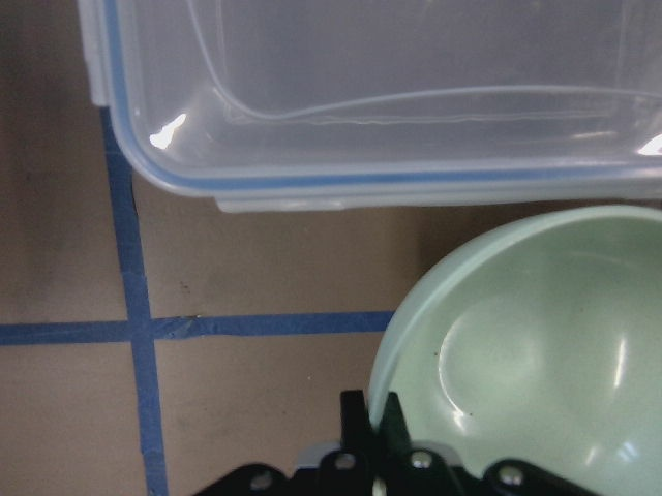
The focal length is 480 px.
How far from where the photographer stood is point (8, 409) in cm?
22.0

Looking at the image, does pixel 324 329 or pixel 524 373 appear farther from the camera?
pixel 324 329

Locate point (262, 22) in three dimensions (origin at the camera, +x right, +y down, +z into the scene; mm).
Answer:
(-27, -89, 187)

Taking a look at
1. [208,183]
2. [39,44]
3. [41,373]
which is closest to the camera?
[208,183]

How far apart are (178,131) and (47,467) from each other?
0.173 meters

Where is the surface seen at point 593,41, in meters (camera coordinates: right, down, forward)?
(0.108, -0.086, 0.197)

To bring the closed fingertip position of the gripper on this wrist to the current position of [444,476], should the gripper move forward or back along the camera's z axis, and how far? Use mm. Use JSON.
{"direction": "back", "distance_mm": 53}

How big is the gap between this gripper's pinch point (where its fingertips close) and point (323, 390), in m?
0.070

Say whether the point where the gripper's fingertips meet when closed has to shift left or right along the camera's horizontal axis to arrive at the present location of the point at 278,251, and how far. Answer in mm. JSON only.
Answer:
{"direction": "left", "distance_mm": 36}

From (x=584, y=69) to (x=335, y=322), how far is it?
152mm

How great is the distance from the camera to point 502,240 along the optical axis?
0.152 metres

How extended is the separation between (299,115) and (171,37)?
5.7 cm

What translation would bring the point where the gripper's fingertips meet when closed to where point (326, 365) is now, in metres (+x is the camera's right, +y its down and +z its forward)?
(-0.015, -0.004, 0.064)

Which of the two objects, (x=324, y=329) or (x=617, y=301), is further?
(x=324, y=329)

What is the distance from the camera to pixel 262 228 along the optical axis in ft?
0.677

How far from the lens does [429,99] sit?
19.9cm

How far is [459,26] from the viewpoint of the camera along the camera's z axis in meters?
0.192

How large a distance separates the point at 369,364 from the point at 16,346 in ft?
0.521

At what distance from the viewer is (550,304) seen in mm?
190

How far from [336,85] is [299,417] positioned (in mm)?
153

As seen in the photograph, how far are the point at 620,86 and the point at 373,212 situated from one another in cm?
11.7

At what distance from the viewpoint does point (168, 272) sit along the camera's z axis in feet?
0.685

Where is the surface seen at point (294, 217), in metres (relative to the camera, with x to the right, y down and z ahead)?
(-0.016, -0.014, 0.206)

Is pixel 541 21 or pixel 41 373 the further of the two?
pixel 41 373

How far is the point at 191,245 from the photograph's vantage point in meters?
0.206

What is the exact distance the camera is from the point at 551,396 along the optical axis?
0.197 meters

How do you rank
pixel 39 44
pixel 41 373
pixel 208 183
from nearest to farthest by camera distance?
pixel 208 183
pixel 39 44
pixel 41 373
